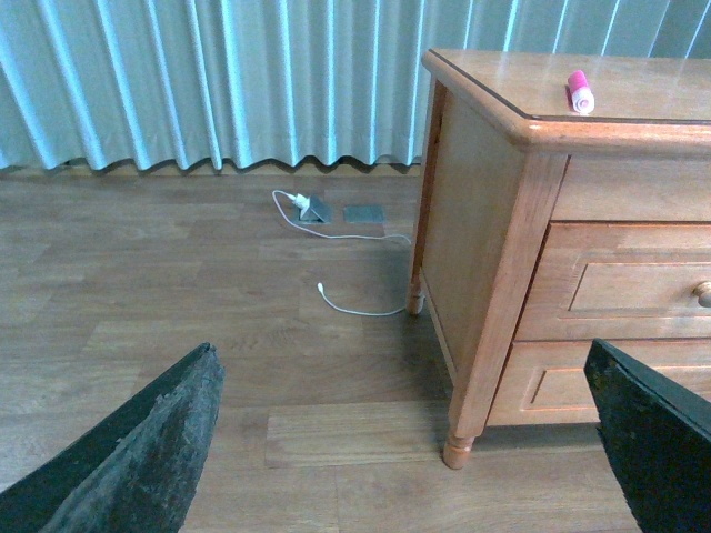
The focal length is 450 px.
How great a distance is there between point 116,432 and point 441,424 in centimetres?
71.4

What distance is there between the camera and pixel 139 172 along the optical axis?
154.1cm

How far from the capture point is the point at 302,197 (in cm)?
136.4

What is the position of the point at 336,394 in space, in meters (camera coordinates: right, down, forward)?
(-0.034, 0.213, 0.775)

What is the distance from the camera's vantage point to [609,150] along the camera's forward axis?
35.5cm

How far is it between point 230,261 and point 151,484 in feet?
3.520

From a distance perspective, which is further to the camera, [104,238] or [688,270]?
[104,238]

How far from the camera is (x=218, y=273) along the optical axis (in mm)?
1062

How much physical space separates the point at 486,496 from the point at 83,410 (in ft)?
2.137

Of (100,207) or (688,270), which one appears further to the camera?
(100,207)

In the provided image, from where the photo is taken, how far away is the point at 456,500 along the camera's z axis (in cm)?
61.7

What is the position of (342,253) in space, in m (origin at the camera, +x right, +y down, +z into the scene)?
(-0.033, -0.051, 1.162)

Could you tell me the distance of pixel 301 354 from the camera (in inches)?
33.63

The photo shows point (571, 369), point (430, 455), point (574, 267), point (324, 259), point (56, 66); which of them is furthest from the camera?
point (56, 66)

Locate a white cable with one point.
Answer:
(359,313)

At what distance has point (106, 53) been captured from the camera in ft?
4.261

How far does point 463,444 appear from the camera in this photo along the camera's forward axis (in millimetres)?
615

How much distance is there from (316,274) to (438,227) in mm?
429
